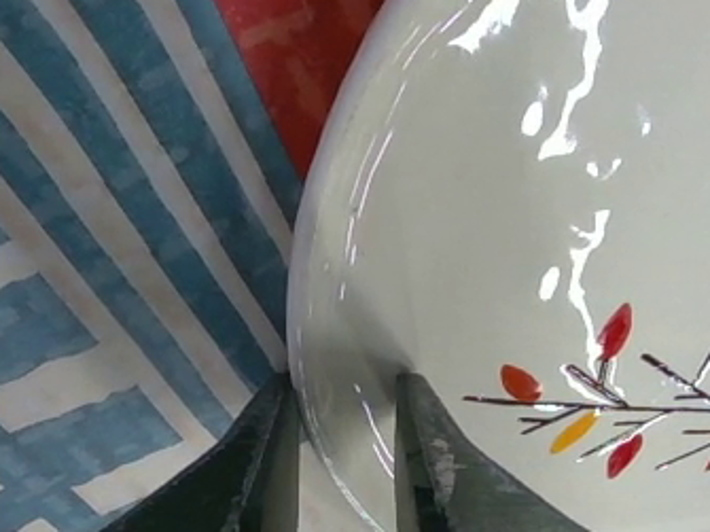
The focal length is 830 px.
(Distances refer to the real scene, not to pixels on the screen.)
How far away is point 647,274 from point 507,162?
0.040 metres

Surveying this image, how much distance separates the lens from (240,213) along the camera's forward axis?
0.129m

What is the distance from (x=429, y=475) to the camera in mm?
95

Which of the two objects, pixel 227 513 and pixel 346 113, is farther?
pixel 346 113

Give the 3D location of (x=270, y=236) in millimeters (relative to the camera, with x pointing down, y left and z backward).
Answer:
(-4, 13, -133)

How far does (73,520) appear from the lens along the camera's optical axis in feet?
0.533

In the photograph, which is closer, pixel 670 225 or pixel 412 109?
pixel 412 109

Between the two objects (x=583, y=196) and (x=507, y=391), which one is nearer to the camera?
(x=583, y=196)

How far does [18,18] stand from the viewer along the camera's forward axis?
0.327 ft

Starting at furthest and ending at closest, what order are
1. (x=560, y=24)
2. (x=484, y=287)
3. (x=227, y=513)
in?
1. (x=484, y=287)
2. (x=560, y=24)
3. (x=227, y=513)

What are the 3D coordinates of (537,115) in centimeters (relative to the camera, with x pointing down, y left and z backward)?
(-2.2, -2.8, -12.4)

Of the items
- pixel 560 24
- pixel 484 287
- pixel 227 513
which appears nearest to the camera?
pixel 227 513

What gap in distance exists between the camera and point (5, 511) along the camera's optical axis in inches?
6.07

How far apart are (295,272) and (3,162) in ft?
0.151

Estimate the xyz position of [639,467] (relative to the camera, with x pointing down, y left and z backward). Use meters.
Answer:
(0.046, -0.065, -0.186)

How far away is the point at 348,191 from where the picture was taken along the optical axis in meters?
0.125

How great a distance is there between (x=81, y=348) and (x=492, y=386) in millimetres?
76

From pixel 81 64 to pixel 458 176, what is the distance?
57mm

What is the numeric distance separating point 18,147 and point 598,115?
0.277 feet

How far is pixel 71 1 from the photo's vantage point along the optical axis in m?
0.100

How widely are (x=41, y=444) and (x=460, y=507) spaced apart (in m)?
0.092

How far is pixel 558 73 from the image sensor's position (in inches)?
4.76

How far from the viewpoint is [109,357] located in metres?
0.140
